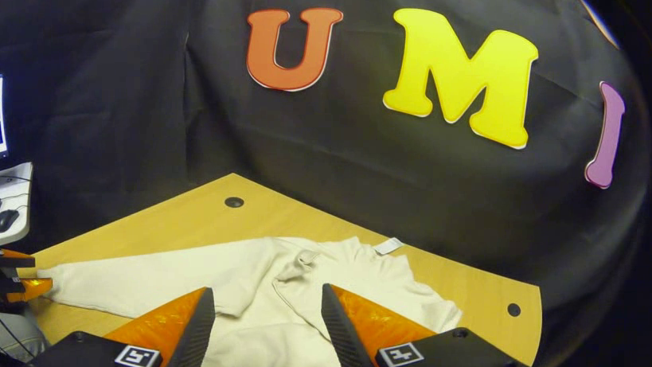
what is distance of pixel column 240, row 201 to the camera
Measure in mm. 690 millimetres
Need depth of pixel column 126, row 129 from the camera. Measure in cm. 67.1 centimetres
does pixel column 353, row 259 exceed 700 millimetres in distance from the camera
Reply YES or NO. NO
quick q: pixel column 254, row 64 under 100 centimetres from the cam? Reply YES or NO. YES
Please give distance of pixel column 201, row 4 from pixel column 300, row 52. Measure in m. 0.433 metres
